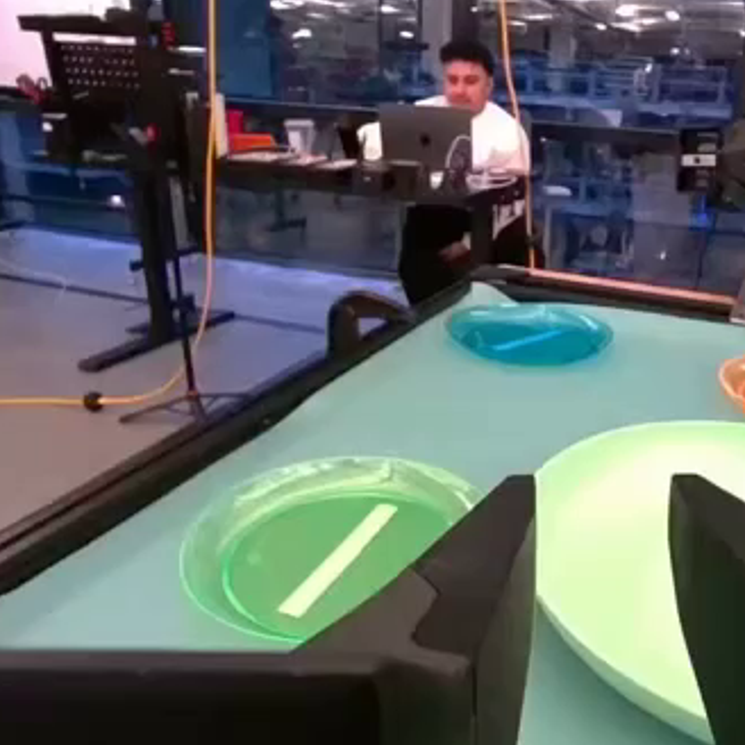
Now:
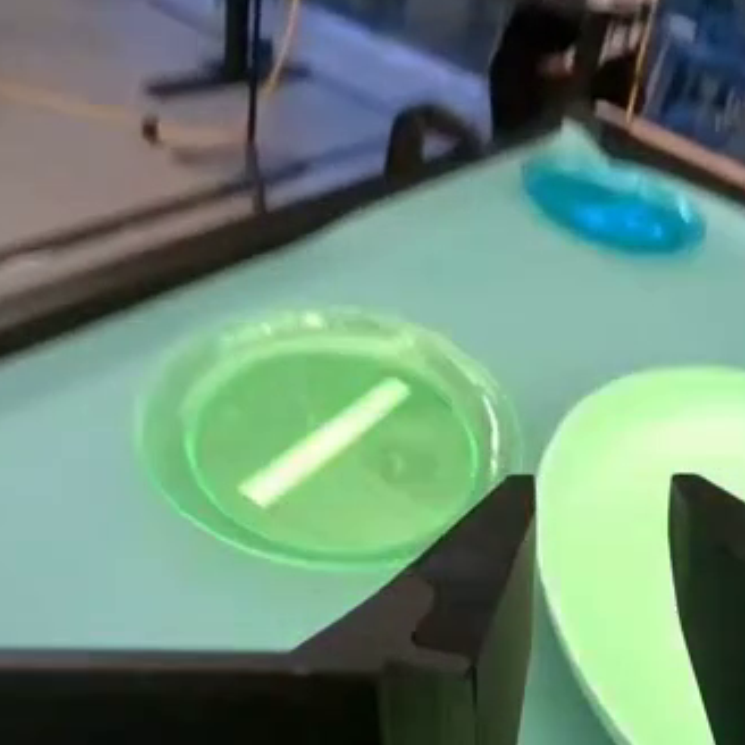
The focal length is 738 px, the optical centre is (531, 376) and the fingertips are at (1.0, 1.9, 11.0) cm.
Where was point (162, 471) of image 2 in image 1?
[209, 603]
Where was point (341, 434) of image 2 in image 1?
[349, 552]
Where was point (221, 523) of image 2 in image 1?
[268, 634]
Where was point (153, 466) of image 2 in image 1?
[201, 601]
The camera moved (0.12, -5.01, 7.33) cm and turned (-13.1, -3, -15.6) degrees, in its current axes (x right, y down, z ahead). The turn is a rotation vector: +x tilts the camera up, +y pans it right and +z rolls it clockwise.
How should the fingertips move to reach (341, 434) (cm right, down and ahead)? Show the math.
In image 1: (349, 552)
Lens distortion: small
Corrected for the turn = (349, 552) rotated by (13.1, 3, 15.6) degrees = (376, 333)
Shift in y = 333 - 434 = -101 px
Pixels from centre = 333 - 376 = -43 px
Depth = (focal length * move down - pixels from centre * move ahead) / shift = (738 * (-5.01) - (-43) * 7.33) / (-101) = (-3697.38 - (-315.19)) / (-101) = -3382.19 / (-101) = 33.5 cm
Right of the camera = (x - centre x) * depth / focal length = (341 - 531) * 33.5 / 738 = -8.6 cm
Down from the camera = (y - centre y) * depth / focal length = (434 - 376) * 33.5 / 738 = 2.6 cm
From the fingertips = (right, down, depth) - fingertips = (-8.6, 2.6, 33.5) - (1.0, 1.9, 11.0) = (-9.6, 0.7, 22.5) cm
If I closed now, would that point be between the fingertips? no
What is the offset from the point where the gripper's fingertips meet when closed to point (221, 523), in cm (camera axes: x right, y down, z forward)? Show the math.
In image 1: (268, 634)
Lens distortion: small
Corrected for the turn = (268, 634) rotated by (13.1, 3, 15.6) degrees = (286, 386)
Shift in y = 386 - 523 = -137 px
Pixels from centre = 386 - 376 = 10 px
Depth = (focal length * move down - pixels from centre * move ahead) / shift = (738 * (-5.01) - 10 * 7.33) / (-137) = (-3697.38 - 73.3) / (-137) = -3770.68 / (-137) = 27.5 cm
Right of the camera = (x - centre x) * depth / focal length = (221 - 531) * 27.5 / 738 = -11.6 cm
Down from the camera = (y - centre y) * depth / focal length = (523 - 376) * 27.5 / 738 = 5.5 cm
From the fingertips = (right, down, depth) - fingertips = (-11.6, 5.5, 27.5) - (1.0, 1.9, 11.0) = (-12.6, 3.6, 16.5) cm
If I closed now, would that point be between the fingertips? no
